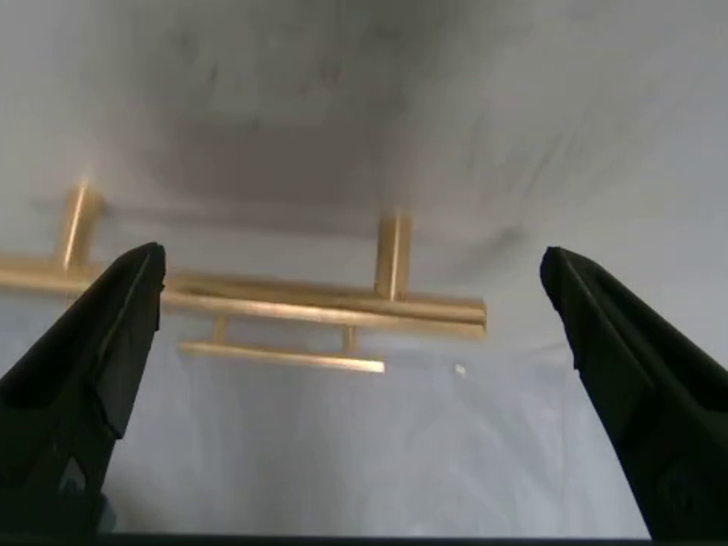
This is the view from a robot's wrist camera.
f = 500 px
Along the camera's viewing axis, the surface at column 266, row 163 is 17 centimetres out.
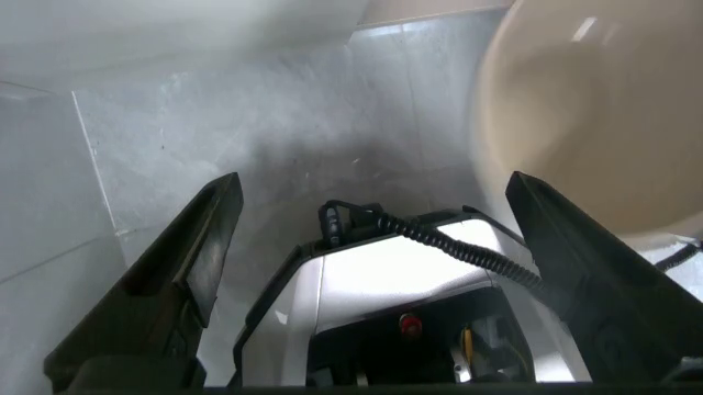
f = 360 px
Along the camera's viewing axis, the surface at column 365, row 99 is 65 centimetres out.
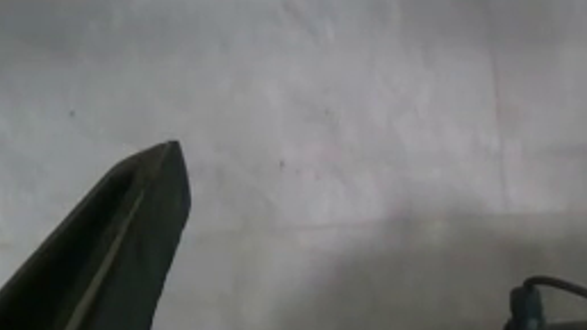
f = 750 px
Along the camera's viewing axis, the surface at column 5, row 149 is 82 centimetres out.
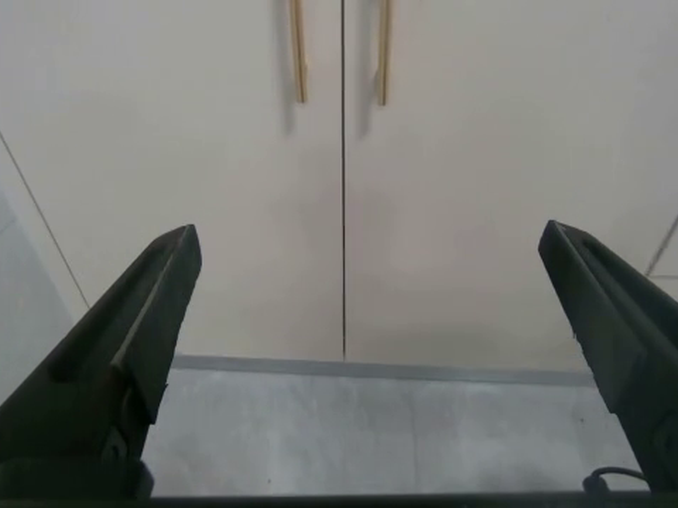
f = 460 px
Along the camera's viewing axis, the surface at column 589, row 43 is 45 centimetres out.
